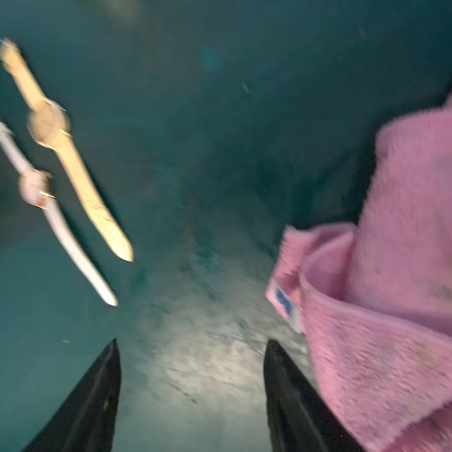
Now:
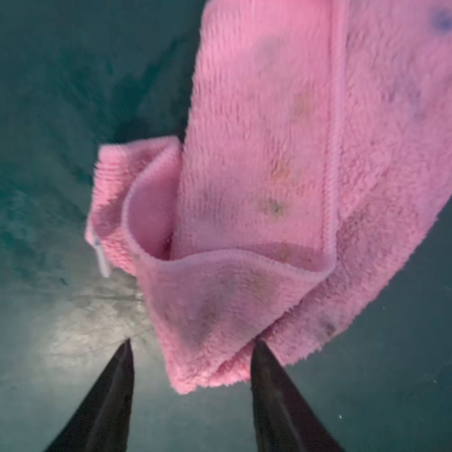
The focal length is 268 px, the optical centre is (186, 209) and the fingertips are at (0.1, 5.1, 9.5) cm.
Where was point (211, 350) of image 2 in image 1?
[376, 421]
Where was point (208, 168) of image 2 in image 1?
[380, 250]
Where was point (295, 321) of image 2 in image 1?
out of view
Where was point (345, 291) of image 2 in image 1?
out of view
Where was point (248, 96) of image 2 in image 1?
[423, 198]
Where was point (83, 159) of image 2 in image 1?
[265, 235]
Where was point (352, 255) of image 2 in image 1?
out of view
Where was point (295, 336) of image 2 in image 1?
out of view
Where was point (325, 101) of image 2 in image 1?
out of view
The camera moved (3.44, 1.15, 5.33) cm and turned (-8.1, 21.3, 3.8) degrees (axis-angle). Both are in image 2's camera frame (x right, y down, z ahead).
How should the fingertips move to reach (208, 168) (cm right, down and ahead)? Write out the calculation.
Same point in image 1: (380, 250)
Lens distortion: small
Corrected for the turn = (380, 250) rotated by (8.1, -21.3, -3.8) degrees = (256, 200)
Shift in x = 256 − 208 = 48 px
Pixels from centre = 256 − 186 = 70 px
Depth = (focal length × move right − pixels from centre × move ahead) ÷ shift = (268 × 3.44 − 70 × 5.33) ÷ 48 = (921.92 − 373.1) ÷ 48 = 548.82 ÷ 48 = 11.4 cm
Right of the camera ≈ 1.0 cm
Down from the camera ≈ -1.6 cm
Offset = (right, down, depth) − fingertips = (1.0, -1.6, 11.4) − (0.1, 5.1, 9.5) = (0.9, -6.7, 1.9) cm
Between the fingers? no
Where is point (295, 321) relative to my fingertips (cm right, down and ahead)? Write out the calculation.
Same point in image 1: out of view, so can't triangulate
Depth by eye ≈ 11.1 cm
Right of the camera ≈ 4.5 cm
Down from the camera ≈ 4.3 cm
Offset = (right, down, depth) − fingertips = (4.5, 4.3, 11.1) − (0.1, 5.1, 9.5) = (4.4, -0.8, 1.6) cm
Between the fingers? no
